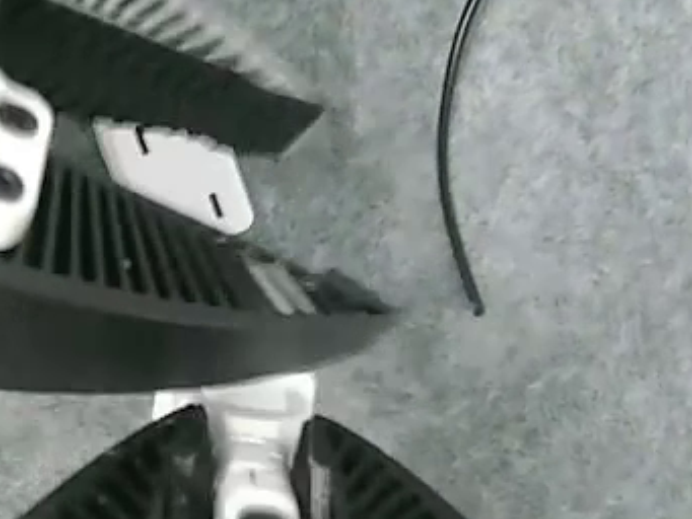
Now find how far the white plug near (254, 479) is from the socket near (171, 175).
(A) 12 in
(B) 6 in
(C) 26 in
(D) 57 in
B
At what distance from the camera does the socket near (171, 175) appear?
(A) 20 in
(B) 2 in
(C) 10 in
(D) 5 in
C
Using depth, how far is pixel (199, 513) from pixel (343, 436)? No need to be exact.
1 in
